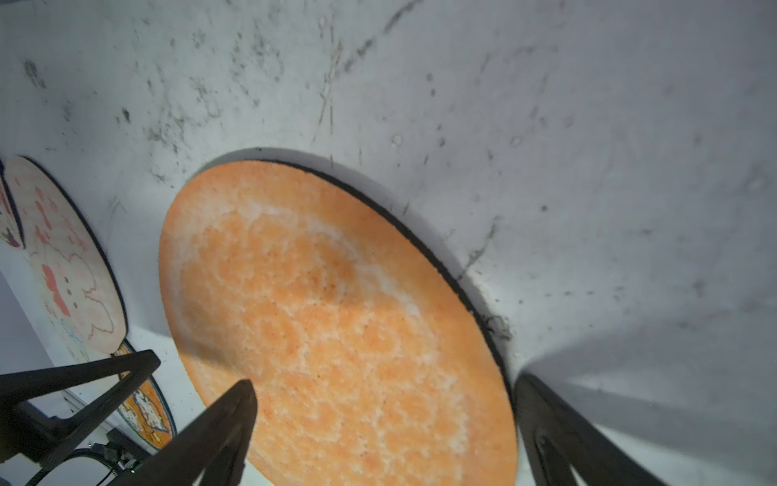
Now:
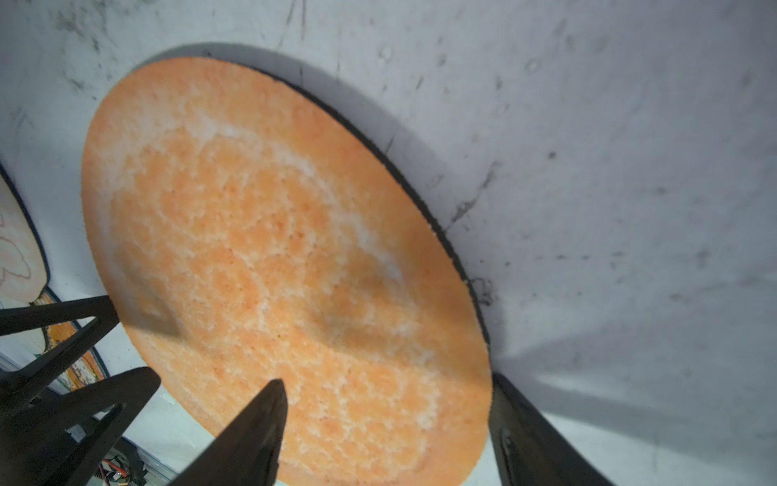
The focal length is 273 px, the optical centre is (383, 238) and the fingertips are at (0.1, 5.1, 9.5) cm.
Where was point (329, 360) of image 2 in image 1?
[365, 394]
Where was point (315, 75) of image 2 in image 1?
[343, 160]
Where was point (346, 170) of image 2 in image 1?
[365, 232]
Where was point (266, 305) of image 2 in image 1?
[306, 349]
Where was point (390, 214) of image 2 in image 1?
[403, 262]
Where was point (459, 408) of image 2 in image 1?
[487, 432]
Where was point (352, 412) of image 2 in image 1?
[390, 443]
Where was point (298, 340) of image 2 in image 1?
[336, 379]
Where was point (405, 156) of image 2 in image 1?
[420, 216]
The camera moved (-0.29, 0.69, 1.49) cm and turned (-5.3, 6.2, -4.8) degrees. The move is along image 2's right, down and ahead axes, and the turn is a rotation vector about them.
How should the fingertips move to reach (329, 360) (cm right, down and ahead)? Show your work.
In image 1: (365, 394)
Lens distortion: small
With the camera's turn undone = (365, 394) rotated by (5.3, -6.2, 4.8) degrees = (325, 361)
Parallax in x = 325 - 329 = -4 px, too small to triangulate
Estimated depth ≈ 10.9 cm
Right of the camera ≈ -2.2 cm
Down from the camera ≈ 4.5 cm
Offset = (right, down, depth) - fingertips = (-2.2, 4.5, 10.9) - (0.1, 5.1, 9.5) = (-2.3, -0.6, 1.4) cm
Is that point where the fingertips would close? maybe
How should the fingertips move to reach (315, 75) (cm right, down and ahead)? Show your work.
In image 1: (343, 160)
Lens distortion: small
With the camera's turn undone = (343, 160) rotated by (5.3, -6.2, 4.8) degrees = (319, 125)
Parallax in y = 125 - 75 = 50 px
Pixels from centre = 125 - 238 = -113 px
Depth = (focal length · move down - pixels from centre · move ahead) / parallax = (273 · 0.69 - (-113) · 1.49) / 50 = (188.37 - (-168.37)) / 50 = 356.74 / 50 = 7.1 cm
Right of the camera ≈ -1.8 cm
Down from the camera ≈ -4.0 cm
Offset = (right, down, depth) - fingertips = (-1.8, -4.0, 7.1) - (0.1, 5.1, 9.5) = (-1.9, -9.1, -2.4) cm
Is that point where the fingertips would close? no
